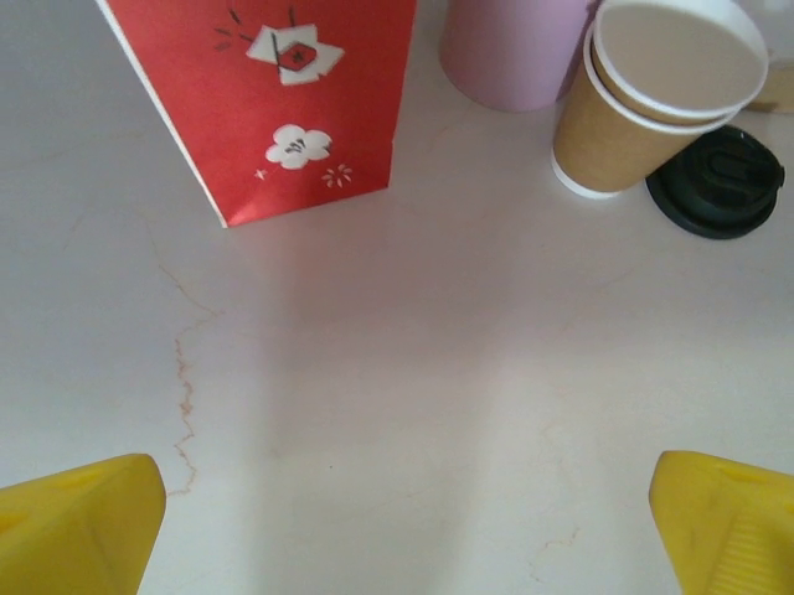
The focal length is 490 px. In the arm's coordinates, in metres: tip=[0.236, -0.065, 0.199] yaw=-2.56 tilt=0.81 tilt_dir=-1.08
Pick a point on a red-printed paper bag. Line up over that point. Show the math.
Red-printed paper bag: at (277, 93)
Going straight down, the gripper lands at: (376, 477)
Gap right in the picture ≈ -0.048 m
Gap up in the picture ≈ 0.161 m
Picture right, in the arm's axes = (cos(yaw), sin(yaw)) = (cos(-2.56), sin(-2.56)) = (-0.836, -0.549)
Picture up, in the arm's axes = (-sin(yaw), cos(yaw)) = (0.549, -0.836)
Move = gap right × picture right + gap up × picture up = -0.048 × (-0.836, -0.549) + 0.161 × (0.549, -0.836) = (0.129, -0.108) m
Target = tip + move = (0.236, -0.065) + (0.129, -0.108) = (0.365, -0.173) m
Length of the move = √(0.129² + (-0.108)²) = 0.168 m
Lined up before the move (within 0.02 m)? 0.168 ≥ 0.02, so no
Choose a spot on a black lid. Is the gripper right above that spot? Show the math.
Black lid: at (715, 189)
Going straight down, the gripper lands at: (376, 477)
Gap right in the picture ≈ 0.221 m
Gap up in the picture ≈ 0.174 m
Picture right, in the arm's axes = (cos(yaw), sin(yaw)) = (cos(-2.56), sin(-2.56)) = (-0.836, -0.549)
Picture up, in the arm's axes = (-sin(yaw), cos(yaw)) = (0.549, -0.836)
Move = gap right × picture right + gap up × picture up = 0.221 × (-0.836, -0.549) + 0.174 × (0.549, -0.836) = (-0.089, -0.267) m
Target = tip + move = (0.236, -0.065) + (-0.089, -0.267) = (0.147, -0.332) m
Length of the move = √((-0.089)² + (-0.267)²) = 0.281 m
Lined up (within 0.02 m)? 0.281 ≥ 0.02, so no
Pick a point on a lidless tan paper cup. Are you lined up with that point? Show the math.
Lidless tan paper cup: at (608, 145)
Going straight down, the gripper lands at: (376, 477)
Gap right in the picture ≈ 0.128 m
Gap up in the picture ≈ 0.172 m
Picture right, in the arm's axes = (cos(yaw), sin(yaw)) = (cos(-2.56), sin(-2.56)) = (-0.836, -0.549)
Picture up, in the arm's axes = (-sin(yaw), cos(yaw)) = (0.549, -0.836)
Move = gap right × picture right + gap up × picture up = 0.128 × (-0.836, -0.549) + 0.172 × (0.549, -0.836) = (-0.013, -0.214) m
Target = tip + move = (0.236, -0.065) + (-0.013, -0.214) = (0.223, -0.279) m
Length of the move = √((-0.013)² + (-0.214)²) = 0.214 m
Lined up (within 0.02 m)? 0.214 ≥ 0.02, so no
